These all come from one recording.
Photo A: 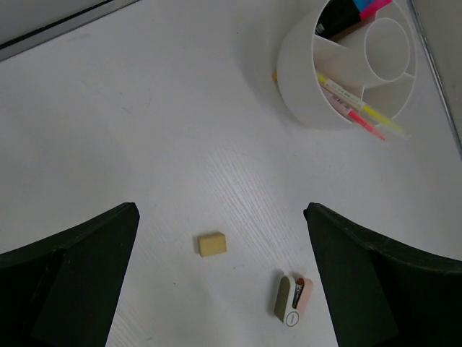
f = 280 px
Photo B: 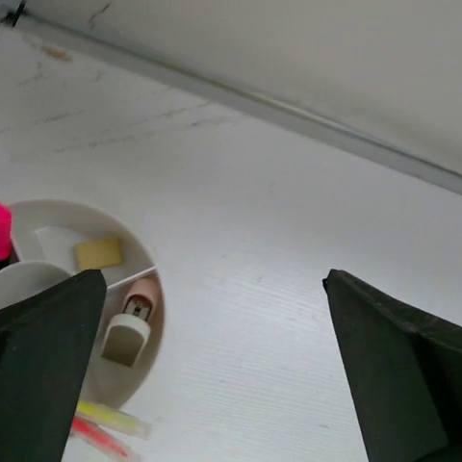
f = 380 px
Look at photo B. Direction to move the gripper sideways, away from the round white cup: right.
